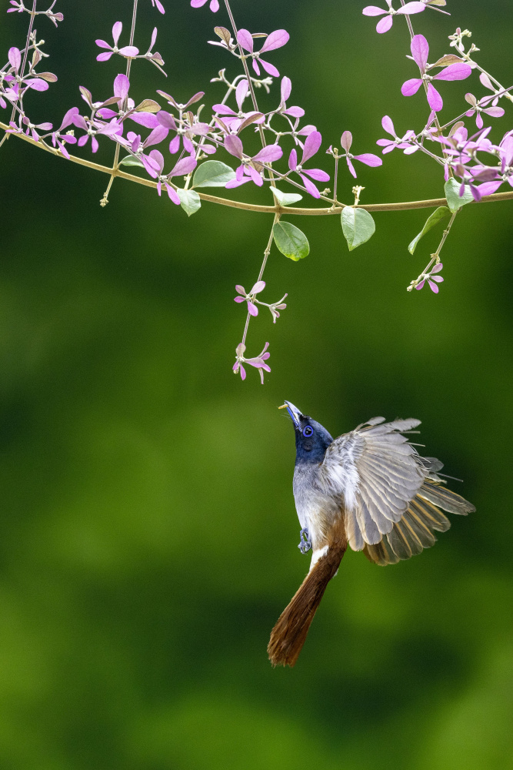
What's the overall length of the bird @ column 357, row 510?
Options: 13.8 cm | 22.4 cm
22.4 cm
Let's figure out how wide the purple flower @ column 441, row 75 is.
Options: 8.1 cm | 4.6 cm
4.6 cm
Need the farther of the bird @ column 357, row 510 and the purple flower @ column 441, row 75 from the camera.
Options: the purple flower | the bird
the bird
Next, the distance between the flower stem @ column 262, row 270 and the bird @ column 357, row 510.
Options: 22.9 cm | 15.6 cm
22.9 cm
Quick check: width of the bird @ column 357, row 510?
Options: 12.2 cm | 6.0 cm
12.2 cm
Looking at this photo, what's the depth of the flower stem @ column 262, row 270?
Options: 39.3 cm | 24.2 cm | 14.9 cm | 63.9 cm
63.9 cm
